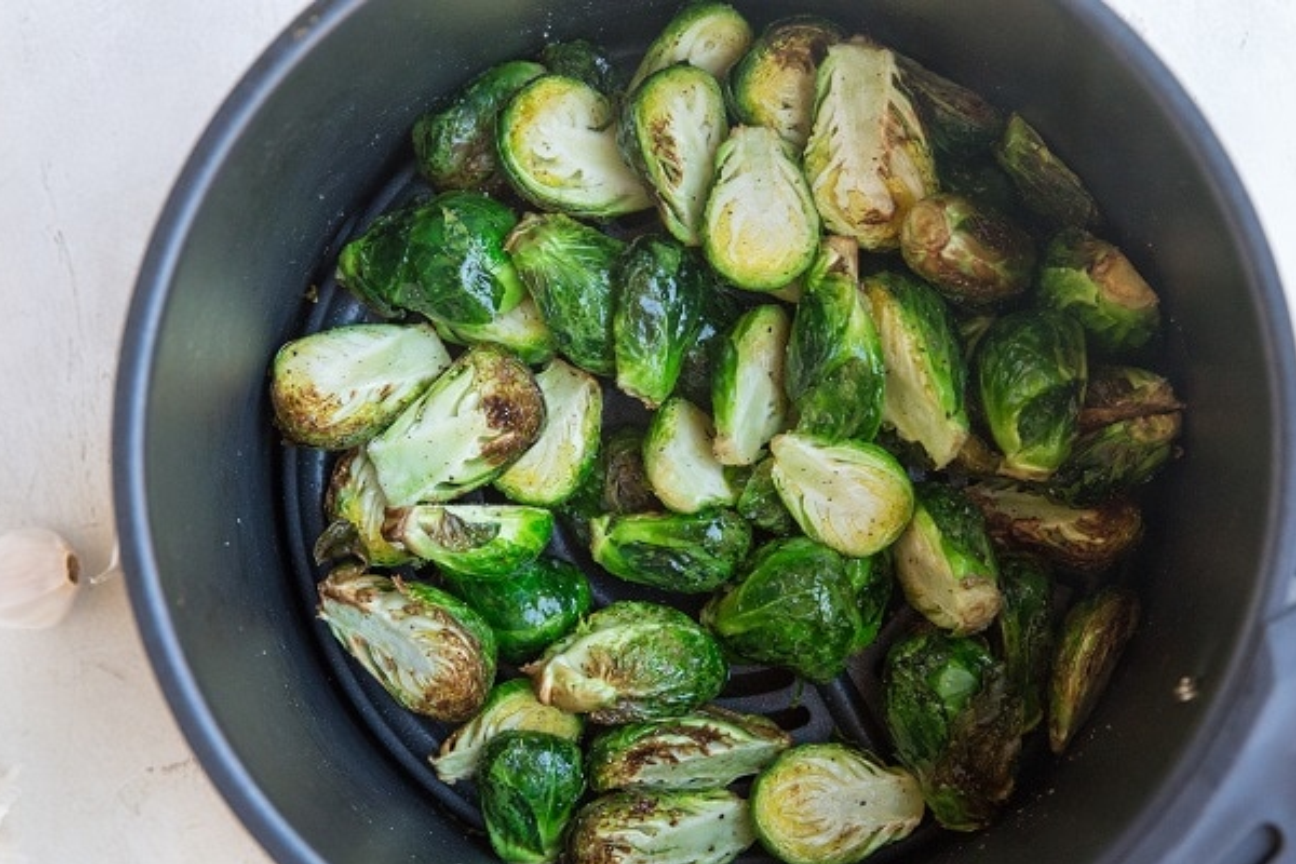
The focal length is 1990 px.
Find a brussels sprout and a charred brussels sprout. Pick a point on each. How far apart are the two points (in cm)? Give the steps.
Brussels sprout: at (867, 145), depth: about 38.0 cm
Charred brussels sprout: at (685, 750), depth: about 39.4 cm
Offset across the image: about 12.2 cm
Depth offset = 39.4 - 38.0 = 1.4 cm
Distance = sqrt(offset across the image^2 + depth offset^2) = sqrt(12.2^2 + 1.4^2) = 12.3 cm
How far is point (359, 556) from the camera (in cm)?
40.0
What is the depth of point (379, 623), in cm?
38.8
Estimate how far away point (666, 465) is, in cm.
39.2
